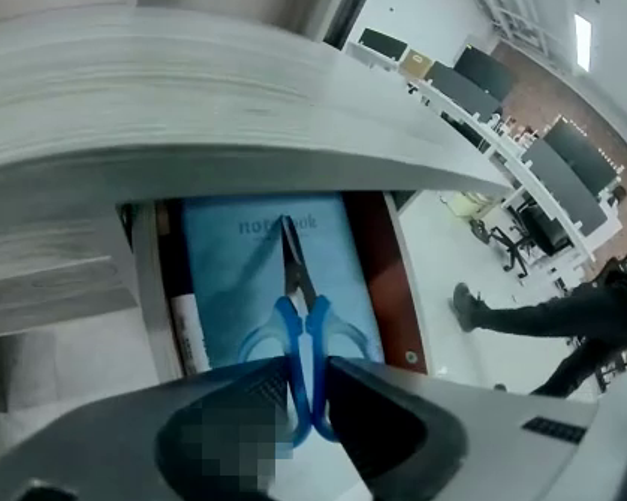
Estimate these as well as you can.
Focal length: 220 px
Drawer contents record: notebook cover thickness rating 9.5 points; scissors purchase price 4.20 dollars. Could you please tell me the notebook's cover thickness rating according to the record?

The notebook's cover thickness rating is 9.5 points.

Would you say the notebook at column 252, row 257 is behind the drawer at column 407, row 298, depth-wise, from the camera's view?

no

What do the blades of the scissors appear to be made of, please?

Metal

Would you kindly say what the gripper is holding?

Scissors with blue handles

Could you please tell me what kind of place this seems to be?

An office or lab

